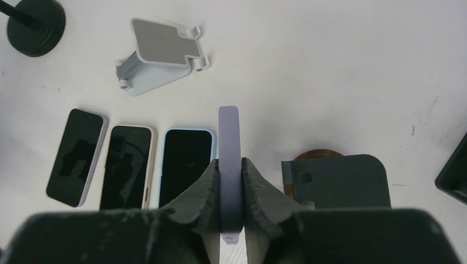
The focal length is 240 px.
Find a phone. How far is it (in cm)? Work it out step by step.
Pixel: (75, 163)
Opposite edges: (63, 202), (90, 112)
Size in pixels = sqrt((90 - 63)^2 + (202 - 112)^2) = 94 px
True size ≈ 14.5 cm
Depth = focal length * true size / size in pixels = 240 * 14.5 / 94 = 37.0 cm
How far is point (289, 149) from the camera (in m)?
0.311
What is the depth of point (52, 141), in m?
0.391
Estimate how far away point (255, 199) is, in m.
0.084
